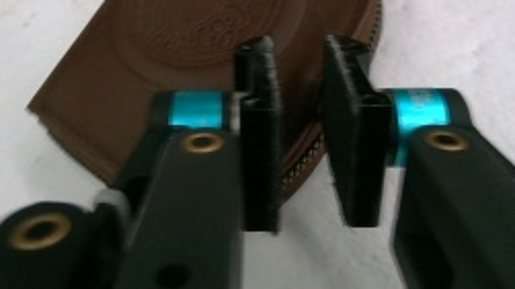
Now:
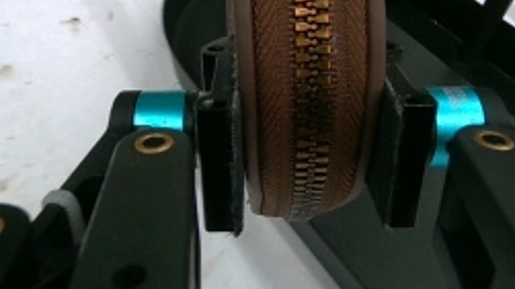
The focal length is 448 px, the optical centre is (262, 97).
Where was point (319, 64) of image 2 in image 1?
moved
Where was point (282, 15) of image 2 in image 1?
moved
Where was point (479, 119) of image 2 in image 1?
on the gripper
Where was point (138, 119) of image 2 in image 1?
on the gripper
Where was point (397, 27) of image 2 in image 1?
out of view
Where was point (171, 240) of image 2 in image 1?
on the gripper
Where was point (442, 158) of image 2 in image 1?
on the gripper
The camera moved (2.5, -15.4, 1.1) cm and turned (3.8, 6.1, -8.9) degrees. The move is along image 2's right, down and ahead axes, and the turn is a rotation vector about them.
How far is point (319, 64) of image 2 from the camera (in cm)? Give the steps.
In image 1: it moved, so can't triangulate
Depth by eye ≈ 8.9 cm
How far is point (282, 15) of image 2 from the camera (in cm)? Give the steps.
In image 1: it moved, so can't triangulate
Depth by eye ≈ 8.8 cm
